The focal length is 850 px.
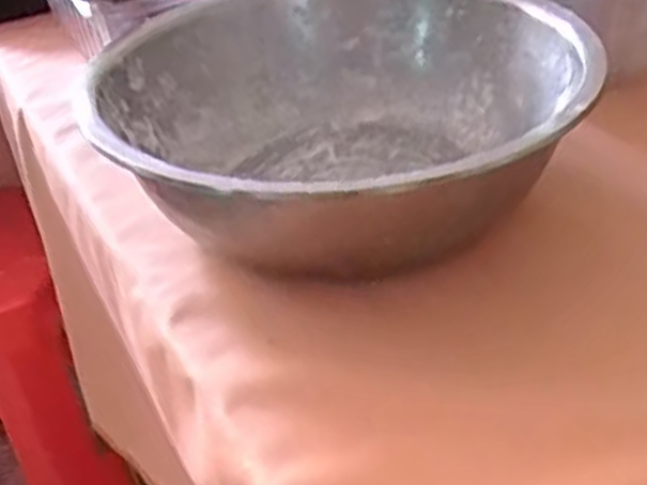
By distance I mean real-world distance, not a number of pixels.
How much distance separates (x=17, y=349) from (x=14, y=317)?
0.207 ft

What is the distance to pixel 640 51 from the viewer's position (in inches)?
29.08

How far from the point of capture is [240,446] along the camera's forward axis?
1.445ft

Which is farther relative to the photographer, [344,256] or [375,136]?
[375,136]

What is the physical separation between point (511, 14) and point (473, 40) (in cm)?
4.1

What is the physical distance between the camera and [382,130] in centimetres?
70.1

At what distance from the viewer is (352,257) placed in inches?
20.22

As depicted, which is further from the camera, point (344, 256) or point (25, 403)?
point (25, 403)

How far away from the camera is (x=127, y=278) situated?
0.57 metres

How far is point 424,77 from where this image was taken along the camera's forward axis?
0.71 meters

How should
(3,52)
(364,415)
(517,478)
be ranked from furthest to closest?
(3,52), (364,415), (517,478)

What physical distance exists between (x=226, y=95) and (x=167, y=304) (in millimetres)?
237

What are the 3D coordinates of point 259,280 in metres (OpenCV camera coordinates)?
(-0.040, 0.023, 0.529)

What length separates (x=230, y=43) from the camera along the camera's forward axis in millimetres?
697

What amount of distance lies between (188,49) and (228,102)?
5.6 cm

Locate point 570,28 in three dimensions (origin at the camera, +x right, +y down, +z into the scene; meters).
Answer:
(0.167, -0.145, 0.563)

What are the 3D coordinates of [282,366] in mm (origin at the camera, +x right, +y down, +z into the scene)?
(-22, 68, 468)

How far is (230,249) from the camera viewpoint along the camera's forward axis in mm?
546

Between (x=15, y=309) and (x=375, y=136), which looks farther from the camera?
(x=15, y=309)

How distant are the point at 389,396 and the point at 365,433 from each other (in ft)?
0.08

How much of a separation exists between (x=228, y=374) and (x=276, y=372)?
28 millimetres

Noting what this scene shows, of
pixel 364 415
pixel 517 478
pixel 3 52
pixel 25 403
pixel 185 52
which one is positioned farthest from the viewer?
pixel 25 403

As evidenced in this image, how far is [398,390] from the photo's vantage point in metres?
0.43
